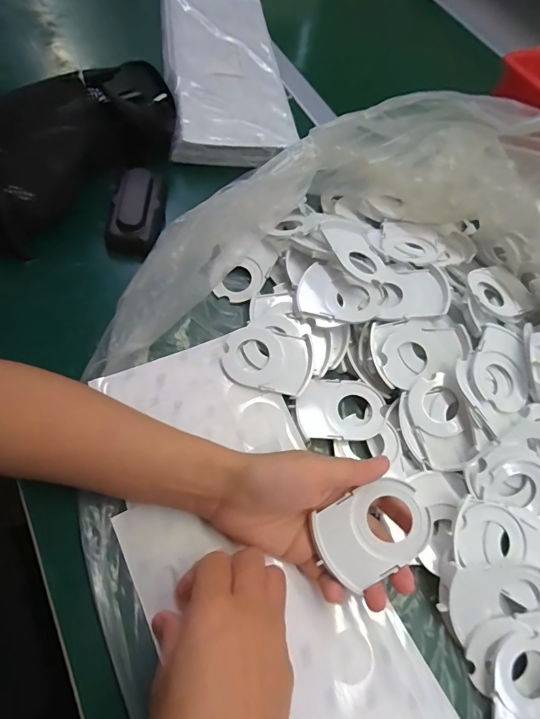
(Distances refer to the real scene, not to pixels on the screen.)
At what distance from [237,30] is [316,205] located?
293mm

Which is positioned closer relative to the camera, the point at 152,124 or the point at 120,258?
the point at 120,258

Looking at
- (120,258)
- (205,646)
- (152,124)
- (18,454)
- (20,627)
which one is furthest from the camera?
(152,124)

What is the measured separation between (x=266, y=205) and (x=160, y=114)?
0.645 ft

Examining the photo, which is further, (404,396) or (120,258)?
(120,258)

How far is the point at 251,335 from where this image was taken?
1.184ft

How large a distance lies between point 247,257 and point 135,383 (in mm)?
163

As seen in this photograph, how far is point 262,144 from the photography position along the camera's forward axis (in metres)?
0.469

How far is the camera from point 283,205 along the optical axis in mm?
400

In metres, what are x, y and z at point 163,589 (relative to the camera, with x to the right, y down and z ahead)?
(-0.073, 0.157, 0.275)

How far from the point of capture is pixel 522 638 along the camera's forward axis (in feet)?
0.905

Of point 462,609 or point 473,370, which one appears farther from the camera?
point 473,370

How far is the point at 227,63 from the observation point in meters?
0.517

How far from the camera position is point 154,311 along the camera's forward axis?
342 mm

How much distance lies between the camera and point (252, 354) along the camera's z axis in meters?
0.358

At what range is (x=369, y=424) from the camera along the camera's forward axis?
0.342m

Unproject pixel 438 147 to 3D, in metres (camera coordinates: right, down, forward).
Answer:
(0.166, -0.209, 0.397)

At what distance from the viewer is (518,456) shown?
304mm

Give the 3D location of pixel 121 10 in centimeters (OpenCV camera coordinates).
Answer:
(-25.8, -60.6, 69.8)

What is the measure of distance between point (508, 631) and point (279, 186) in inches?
15.63

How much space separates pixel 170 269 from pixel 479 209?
0.978ft

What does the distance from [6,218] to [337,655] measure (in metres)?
0.457

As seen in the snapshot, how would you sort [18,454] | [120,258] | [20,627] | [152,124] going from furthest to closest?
[152,124], [120,258], [20,627], [18,454]
